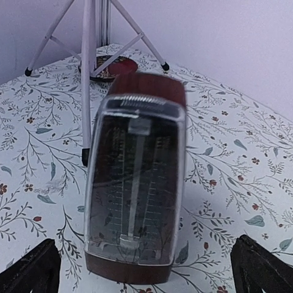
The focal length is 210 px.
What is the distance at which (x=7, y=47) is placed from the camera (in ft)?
1.548

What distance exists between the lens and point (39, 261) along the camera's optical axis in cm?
7.4

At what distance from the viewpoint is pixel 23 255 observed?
197 millimetres

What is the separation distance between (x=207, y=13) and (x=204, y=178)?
0.437 meters

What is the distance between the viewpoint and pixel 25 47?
1.701 ft

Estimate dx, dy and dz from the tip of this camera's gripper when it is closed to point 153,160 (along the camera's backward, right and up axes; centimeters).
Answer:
(-0.6, 0.4, 4.5)

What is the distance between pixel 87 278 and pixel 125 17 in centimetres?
46.6

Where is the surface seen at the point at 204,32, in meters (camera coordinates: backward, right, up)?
(-0.498, 0.161, 0.314)

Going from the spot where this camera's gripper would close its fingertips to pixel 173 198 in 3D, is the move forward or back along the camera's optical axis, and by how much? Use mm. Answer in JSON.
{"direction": "forward", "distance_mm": 21}

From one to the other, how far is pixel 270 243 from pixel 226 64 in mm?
456

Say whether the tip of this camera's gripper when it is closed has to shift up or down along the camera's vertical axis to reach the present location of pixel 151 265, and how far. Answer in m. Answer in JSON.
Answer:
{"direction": "down", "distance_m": 0.051}

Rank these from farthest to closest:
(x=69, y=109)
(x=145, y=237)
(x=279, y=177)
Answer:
(x=69, y=109)
(x=279, y=177)
(x=145, y=237)

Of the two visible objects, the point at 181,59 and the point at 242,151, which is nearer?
the point at 242,151

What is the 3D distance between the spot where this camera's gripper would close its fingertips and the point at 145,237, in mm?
46

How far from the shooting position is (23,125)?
357mm

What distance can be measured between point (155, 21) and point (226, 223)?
0.598 metres

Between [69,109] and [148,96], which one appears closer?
[148,96]

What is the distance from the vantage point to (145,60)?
2.011 ft

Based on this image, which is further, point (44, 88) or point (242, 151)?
point (44, 88)

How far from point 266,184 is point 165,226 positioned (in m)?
0.261

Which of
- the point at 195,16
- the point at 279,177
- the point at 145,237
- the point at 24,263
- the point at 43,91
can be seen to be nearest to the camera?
the point at 24,263

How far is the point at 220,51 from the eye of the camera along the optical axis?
501 mm

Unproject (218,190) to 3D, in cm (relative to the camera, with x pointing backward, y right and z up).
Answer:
(-29.4, 10.8, -6.6)

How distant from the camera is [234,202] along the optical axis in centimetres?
28.1

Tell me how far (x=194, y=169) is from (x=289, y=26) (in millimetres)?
404

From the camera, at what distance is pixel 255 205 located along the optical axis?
0.279 meters

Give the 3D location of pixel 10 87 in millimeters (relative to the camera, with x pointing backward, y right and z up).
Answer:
(-457, -361, 157)
